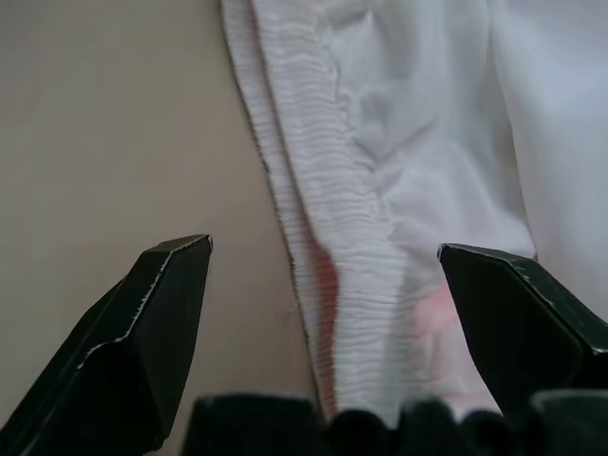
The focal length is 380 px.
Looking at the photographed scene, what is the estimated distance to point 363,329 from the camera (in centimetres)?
10.0

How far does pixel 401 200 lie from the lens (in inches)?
4.58

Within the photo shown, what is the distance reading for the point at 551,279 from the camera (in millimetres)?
68

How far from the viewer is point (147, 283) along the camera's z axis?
0.219ft

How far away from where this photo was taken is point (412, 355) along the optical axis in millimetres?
101

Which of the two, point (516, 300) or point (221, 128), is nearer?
point (516, 300)

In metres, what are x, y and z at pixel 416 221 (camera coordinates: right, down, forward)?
(0.036, -0.002, 0.115)

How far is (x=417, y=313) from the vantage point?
103 millimetres

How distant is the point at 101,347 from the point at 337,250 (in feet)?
0.23

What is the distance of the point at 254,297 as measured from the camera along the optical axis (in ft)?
0.38

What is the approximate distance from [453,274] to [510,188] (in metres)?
0.05

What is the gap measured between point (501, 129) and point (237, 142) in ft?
0.30

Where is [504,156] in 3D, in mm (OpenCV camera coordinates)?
(71, -24, 128)

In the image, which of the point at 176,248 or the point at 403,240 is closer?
the point at 176,248

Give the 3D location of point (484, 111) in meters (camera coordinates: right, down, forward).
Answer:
(0.064, -0.040, 0.129)

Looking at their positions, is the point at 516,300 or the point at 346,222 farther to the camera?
the point at 346,222

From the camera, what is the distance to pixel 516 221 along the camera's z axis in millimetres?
125

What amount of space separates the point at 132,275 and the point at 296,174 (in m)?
0.06

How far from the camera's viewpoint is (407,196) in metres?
0.12

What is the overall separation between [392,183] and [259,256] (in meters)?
0.05
